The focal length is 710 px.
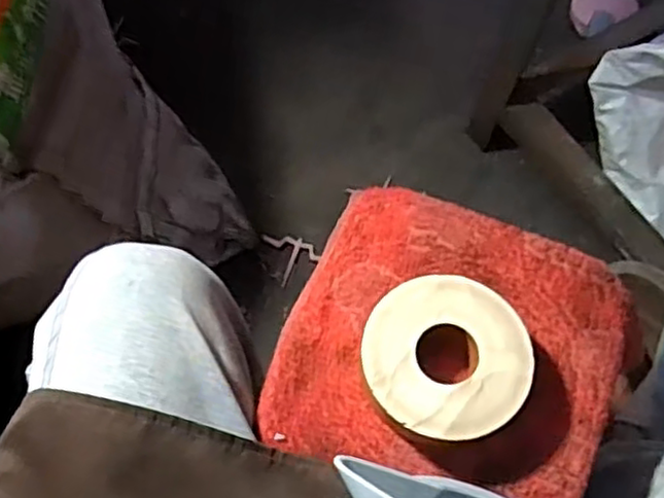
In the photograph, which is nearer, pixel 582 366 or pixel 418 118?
pixel 582 366

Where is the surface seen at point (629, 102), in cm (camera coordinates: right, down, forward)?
(34.2, -16.9, 85.4)

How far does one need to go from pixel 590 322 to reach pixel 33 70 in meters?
0.508

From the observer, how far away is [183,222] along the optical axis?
875 mm

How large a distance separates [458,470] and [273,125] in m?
0.624

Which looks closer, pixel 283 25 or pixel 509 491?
pixel 509 491

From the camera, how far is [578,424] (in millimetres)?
445

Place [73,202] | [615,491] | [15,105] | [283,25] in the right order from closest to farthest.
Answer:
1. [615,491]
2. [15,105]
3. [73,202]
4. [283,25]

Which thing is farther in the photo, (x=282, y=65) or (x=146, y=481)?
(x=282, y=65)

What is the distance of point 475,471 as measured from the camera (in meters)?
0.430

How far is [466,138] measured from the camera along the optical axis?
0.990 metres

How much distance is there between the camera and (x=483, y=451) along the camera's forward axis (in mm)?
434

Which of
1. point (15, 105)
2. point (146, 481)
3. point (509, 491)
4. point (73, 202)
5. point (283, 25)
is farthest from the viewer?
point (283, 25)

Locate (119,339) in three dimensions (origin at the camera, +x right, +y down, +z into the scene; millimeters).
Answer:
(-123, 52, 400)

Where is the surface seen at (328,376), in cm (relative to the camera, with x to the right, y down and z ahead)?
(-0.2, 8.1, 44.9)

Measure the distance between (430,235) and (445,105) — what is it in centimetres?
54.7

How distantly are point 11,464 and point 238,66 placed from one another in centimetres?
66.4

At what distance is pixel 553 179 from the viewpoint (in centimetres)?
89.7

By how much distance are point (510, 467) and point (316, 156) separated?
614mm

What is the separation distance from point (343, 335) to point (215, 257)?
18.14 inches

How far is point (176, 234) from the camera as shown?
0.868 m

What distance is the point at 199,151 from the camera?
36.66 inches

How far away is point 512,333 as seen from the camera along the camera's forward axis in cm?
43.2
